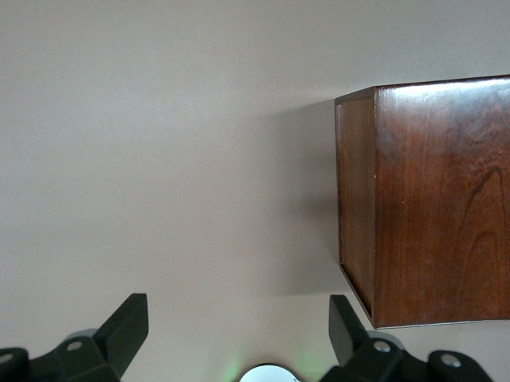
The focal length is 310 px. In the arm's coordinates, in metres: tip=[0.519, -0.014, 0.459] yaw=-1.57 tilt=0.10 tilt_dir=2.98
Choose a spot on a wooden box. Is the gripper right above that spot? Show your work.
Wooden box: pixel (424, 147)
Spot straight below the gripper: (256, 182)
Offset right in the image: about 0.220 m
Offset up in the image: about 0.073 m
Image right, in the arm's axes = (cos(yaw), sin(yaw)) = (cos(-1.57), sin(-1.57)) = (0.001, -1.000)
Image up, in the arm's axes = (-sin(yaw), cos(yaw)) = (1.000, 0.001)
Move = offset right * image right + offset up * image up = 0.220 * (0.001, -1.000) + 0.073 * (1.000, 0.001) = (0.073, -0.220) m
New position = tip + move = (0.519, -0.014) + (0.073, -0.220) = (0.592, -0.234) m
Distance to move = sqrt(0.073^2 + (-0.220)^2) = 0.232 m
Lined up (within 0.02 m)? 0.232 >= 0.02, so no
